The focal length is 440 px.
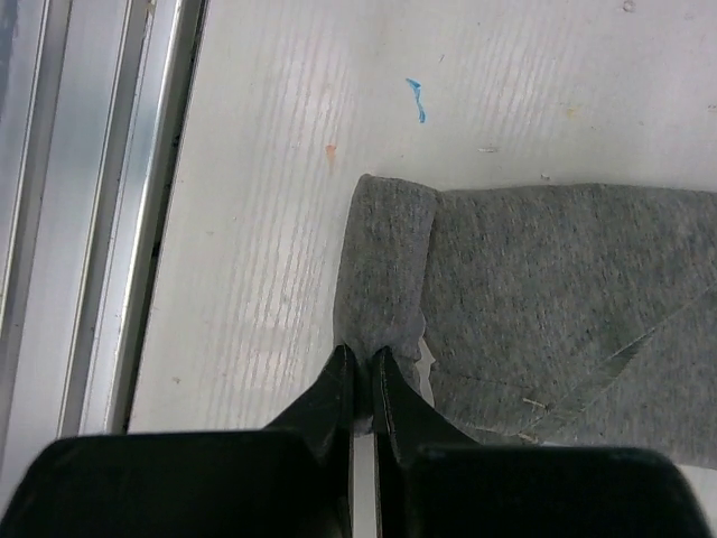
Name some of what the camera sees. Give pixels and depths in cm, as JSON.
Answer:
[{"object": "heather grey underwear", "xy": [538, 291], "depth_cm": 15.3}]

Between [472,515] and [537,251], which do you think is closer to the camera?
[472,515]

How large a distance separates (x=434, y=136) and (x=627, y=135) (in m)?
0.069

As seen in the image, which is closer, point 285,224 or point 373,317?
point 373,317

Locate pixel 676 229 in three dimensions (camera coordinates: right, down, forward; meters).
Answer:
(0.105, -0.016, 0.148)

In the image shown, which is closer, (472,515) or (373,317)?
(472,515)

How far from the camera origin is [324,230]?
162 millimetres

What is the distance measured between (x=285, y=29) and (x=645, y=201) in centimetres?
13.9

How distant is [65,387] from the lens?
0.167 metres

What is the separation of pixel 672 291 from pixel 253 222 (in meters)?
0.149

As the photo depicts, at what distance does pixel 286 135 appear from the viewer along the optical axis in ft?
0.522

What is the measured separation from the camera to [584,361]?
6.04 inches

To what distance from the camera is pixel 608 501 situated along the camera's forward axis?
31 millimetres

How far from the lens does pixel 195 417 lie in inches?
6.69

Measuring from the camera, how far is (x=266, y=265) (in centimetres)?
16.3

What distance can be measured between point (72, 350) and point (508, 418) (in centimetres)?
16.4

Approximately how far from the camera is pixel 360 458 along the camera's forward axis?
165 mm

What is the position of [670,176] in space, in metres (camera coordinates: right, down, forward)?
(0.108, -0.036, 0.155)
